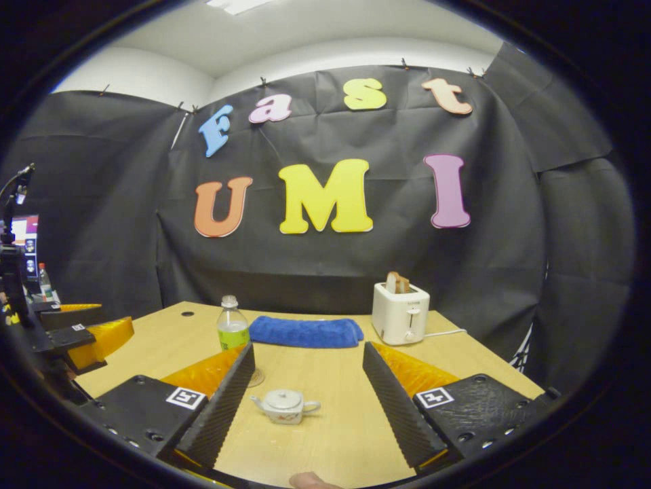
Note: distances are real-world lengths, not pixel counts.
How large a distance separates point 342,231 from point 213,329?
2.026ft

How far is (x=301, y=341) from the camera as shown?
596mm

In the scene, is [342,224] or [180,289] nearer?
[342,224]

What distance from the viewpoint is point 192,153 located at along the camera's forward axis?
3.327 ft

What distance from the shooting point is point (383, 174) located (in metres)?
0.795

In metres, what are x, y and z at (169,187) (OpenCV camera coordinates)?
(-0.835, -0.380, 0.968)

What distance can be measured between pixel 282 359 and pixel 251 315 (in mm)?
411

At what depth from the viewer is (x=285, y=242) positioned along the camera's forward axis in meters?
0.880

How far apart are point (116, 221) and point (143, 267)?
0.314 metres

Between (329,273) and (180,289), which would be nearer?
(329,273)

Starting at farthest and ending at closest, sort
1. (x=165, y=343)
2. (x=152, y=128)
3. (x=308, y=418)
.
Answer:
(x=152, y=128), (x=165, y=343), (x=308, y=418)

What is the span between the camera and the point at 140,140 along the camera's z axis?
2.426 ft

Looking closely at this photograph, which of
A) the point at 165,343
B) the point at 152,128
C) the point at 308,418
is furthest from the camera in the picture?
the point at 152,128

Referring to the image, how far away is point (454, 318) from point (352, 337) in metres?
0.455

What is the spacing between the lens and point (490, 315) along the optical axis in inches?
26.87

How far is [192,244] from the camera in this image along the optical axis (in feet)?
3.129

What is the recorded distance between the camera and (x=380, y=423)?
0.245 meters

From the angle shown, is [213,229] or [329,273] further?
[213,229]

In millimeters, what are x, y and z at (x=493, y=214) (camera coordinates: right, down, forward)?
(643, -146, 671)

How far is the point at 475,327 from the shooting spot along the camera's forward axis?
0.703 metres

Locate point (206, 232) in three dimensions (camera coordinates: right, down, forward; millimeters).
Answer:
(-558, -76, 951)

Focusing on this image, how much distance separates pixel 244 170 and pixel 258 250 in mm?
434

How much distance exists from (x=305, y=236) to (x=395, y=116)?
0.713 m
